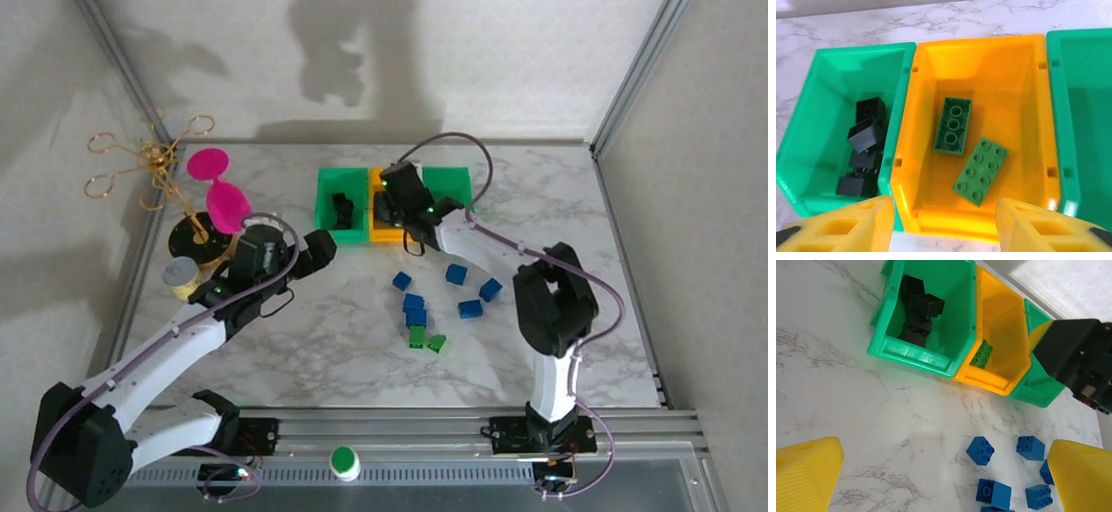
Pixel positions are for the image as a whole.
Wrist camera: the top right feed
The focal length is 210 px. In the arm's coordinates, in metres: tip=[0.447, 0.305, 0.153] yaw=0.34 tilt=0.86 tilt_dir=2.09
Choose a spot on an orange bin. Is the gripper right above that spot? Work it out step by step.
Orange bin: pixel (1017, 78)
Going straight down, the gripper lands at: (967, 213)
Error right in the image ≈ 0.060 m
Error up in the image ≈ 0.138 m
Image right, in the arm's axes = (cos(yaw), sin(yaw)) = (cos(0.34), sin(0.34)) = (0.943, 0.333)
Image up, in the arm's axes = (-sin(yaw), cos(yaw)) = (-0.333, 0.943)
Move = error right × image right + error up × image up = 0.060 × (0.943, 0.333) + 0.138 × (-0.333, 0.943) = (0.011, 0.150) m
Target = tip + move = (0.447, 0.305) + (0.011, 0.150) = (0.458, 0.455) m
Distance to move = √(0.011² + 0.150²) = 0.150 m
Lined up (within 0.02 m)? 0.150 ≥ 0.02, so no
